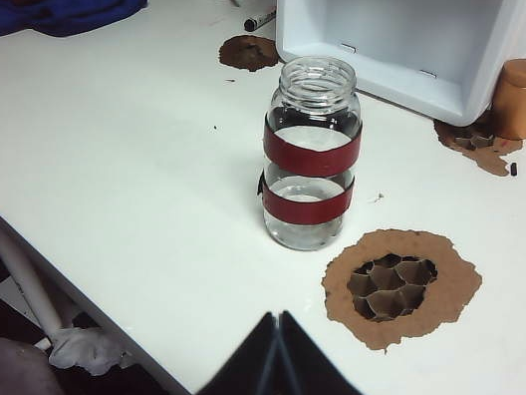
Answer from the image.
Input: From the camera's perspective, is 'to the left of the bottle near x=313, y=120' a wrong description of where the copper cylinder near x=525, y=81 is?
[A] no
[B] yes
Output: B
Input: If x runs from the photo's left edge rightward, is the copper cylinder near x=525, y=81's x minus the bottle near x=313, y=120's x positive?
[A] no
[B] yes
Output: B
Input: If this photo were rotated 180 degrees, would the blue cloth near x=87, y=5 end up right of centre?
[A] no
[B] yes
Output: B
Input: To protect a centred gripper from the blue cloth near x=87, y=5, on which side should a bumper pad go, right or left?
[A] right
[B] left
Output: B
